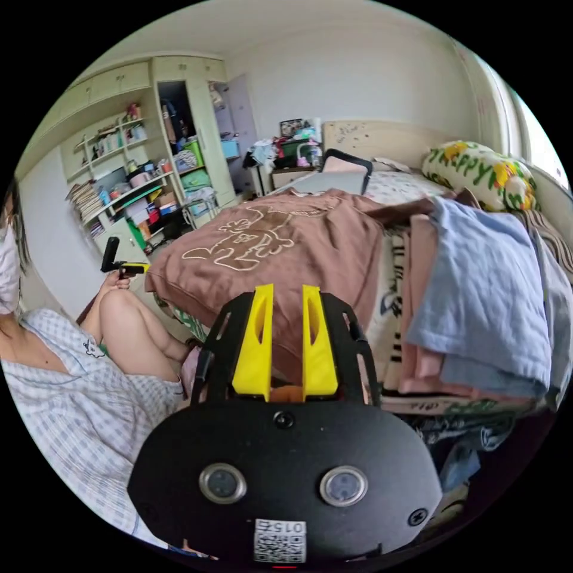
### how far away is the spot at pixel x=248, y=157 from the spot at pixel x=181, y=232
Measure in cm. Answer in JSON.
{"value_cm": 123.1}

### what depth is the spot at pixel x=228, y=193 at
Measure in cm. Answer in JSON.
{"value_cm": 220.8}

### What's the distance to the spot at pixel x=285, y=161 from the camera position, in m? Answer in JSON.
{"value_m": 1.653}

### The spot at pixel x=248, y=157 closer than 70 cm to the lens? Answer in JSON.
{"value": false}

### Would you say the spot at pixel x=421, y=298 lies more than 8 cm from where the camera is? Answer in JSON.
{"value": true}

